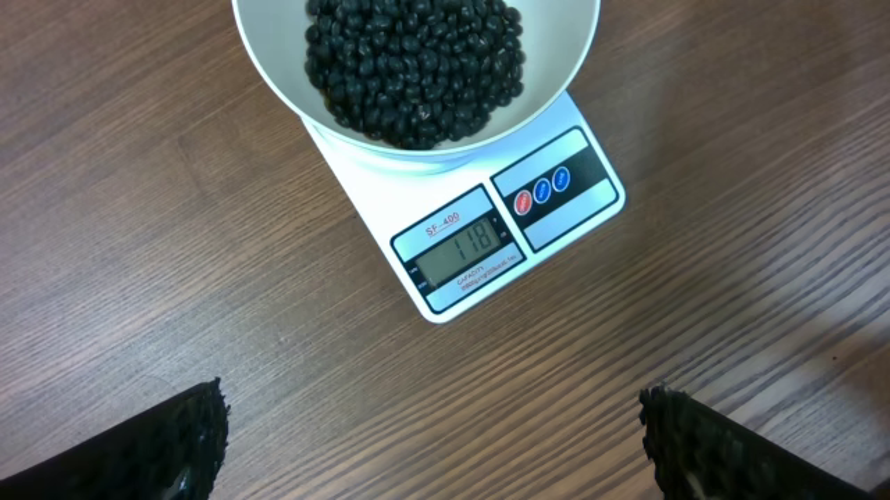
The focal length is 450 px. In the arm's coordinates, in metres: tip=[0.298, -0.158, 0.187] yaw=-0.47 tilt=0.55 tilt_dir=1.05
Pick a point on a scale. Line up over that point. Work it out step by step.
Scale: pixel (467, 222)
Spot straight below the gripper: (435, 332)
Offset right in the picture ~ 0.019 m
Offset up in the picture ~ 0.068 m
Picture right, in the arm's axes = (cos(yaw), sin(yaw)) = (cos(-0.47), sin(-0.47)) = (0.892, -0.453)
Picture up, in the arm's axes = (-sin(yaw), cos(yaw)) = (0.453, 0.892)
Move = offset right * picture right + offset up * picture up = 0.019 * (0.892, -0.453) + 0.068 * (0.453, 0.892) = (0.048, 0.052) m
New position = tip + move = (0.298, -0.158) + (0.048, 0.052) = (0.346, -0.106) m
Distance to move = sqrt(0.048**2 + 0.052**2) = 0.071 m
Lined up to begin with (within 0.02 m)? 0.071 >= 0.02, so no
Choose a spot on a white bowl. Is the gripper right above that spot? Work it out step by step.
White bowl: pixel (273, 20)
Spot straight below the gripper: (435, 332)
Offset right in the picture ~ -0.084 m
Offset up in the picture ~ 0.160 m
Picture right, in the arm's axes = (cos(yaw), sin(yaw)) = (cos(-0.47), sin(-0.47)) = (0.892, -0.453)
Picture up, in the arm's axes = (-sin(yaw), cos(yaw)) = (0.453, 0.892)
Move = offset right * picture right + offset up * picture up = -0.084 * (0.892, -0.453) + 0.160 * (0.453, 0.892) = (-0.002, 0.181) m
New position = tip + move = (0.298, -0.158) + (-0.002, 0.181) = (0.296, 0.023) m
Distance to move = sqrt((-0.002)**2 + 0.181**2) = 0.181 m
Lined up (within 0.02 m)? 0.181 >= 0.02, so no
